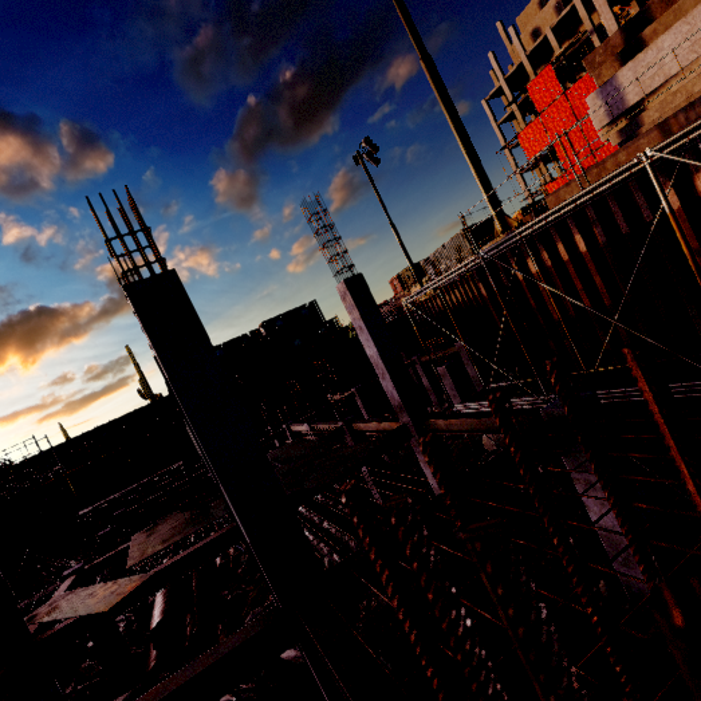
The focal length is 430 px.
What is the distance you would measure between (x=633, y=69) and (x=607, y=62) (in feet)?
3.46

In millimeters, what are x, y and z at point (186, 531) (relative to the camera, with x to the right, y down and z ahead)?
(-4195, 4641, 10453)

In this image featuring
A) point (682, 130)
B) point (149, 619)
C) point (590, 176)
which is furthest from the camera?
point (149, 619)

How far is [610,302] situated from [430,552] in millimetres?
11562

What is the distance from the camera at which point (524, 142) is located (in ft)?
202

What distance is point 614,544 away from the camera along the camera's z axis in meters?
7.03

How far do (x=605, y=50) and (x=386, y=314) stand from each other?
42.6 metres

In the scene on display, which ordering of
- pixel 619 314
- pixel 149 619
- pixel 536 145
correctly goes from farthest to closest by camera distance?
pixel 536 145, pixel 149 619, pixel 619 314

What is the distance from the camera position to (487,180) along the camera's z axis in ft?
42.4

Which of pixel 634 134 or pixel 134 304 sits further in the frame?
pixel 634 134

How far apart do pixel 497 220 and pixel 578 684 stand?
13884 mm

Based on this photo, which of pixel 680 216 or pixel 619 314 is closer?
pixel 680 216

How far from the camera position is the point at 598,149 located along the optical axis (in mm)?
54151

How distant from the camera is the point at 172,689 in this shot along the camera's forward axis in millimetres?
4248

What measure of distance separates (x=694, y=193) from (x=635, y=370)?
1010cm

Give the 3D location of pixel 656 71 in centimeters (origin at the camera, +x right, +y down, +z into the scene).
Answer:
(711, -648, 1086)

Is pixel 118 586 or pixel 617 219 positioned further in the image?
pixel 617 219

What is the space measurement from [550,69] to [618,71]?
5414 centimetres

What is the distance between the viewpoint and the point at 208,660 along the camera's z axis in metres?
4.50

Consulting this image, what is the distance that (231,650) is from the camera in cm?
450

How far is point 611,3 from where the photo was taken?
2982 cm

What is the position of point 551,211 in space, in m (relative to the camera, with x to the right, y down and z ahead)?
(3.91, -2.70, 8.84)

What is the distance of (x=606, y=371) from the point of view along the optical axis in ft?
35.5
